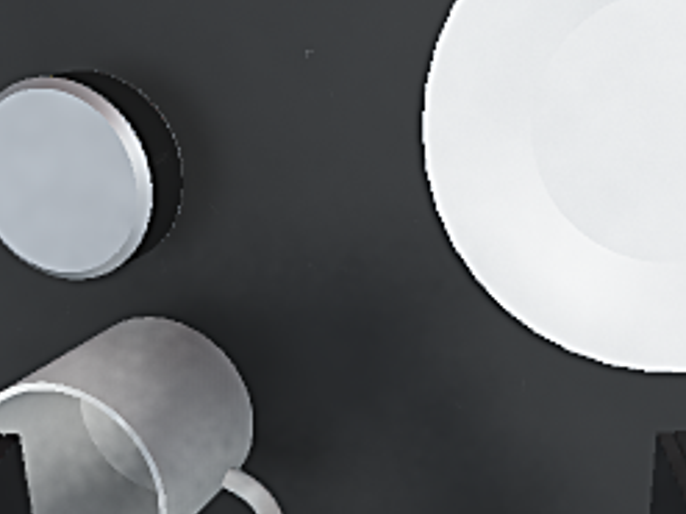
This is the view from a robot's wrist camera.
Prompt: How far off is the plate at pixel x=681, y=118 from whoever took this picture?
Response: About 14.5 in.

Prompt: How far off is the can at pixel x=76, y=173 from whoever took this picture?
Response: About 16.9 in.

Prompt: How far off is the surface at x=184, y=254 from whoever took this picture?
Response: About 18.2 in.

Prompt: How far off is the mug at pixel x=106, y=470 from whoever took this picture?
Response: About 19.6 in.

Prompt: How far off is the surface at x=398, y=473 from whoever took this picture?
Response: About 17.9 in.

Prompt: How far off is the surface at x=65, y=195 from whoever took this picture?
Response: About 17.0 in.

